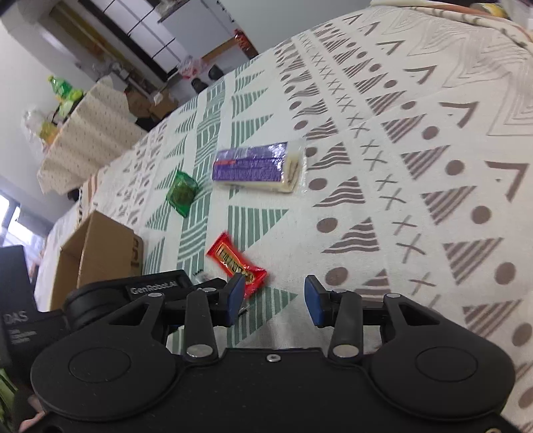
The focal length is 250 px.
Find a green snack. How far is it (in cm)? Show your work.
Pixel: (182, 193)
Endpoints: (175, 210), (190, 175)
Size in the image = sqrt((190 - 175)^2 + (210 - 175)^2) = 38 px
Real size ≈ 5.1 cm
Distance = focal length * real size / size in the image = 250 * 5.1 / 38 = 33.6 cm
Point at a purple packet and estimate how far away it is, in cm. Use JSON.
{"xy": [257, 165], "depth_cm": 25.2}
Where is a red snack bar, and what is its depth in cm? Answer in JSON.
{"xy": [235, 261], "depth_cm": 22.1}
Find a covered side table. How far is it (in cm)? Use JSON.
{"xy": [90, 140], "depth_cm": 75.3}
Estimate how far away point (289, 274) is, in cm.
20.0
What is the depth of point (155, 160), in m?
0.481
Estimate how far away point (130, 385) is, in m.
0.038
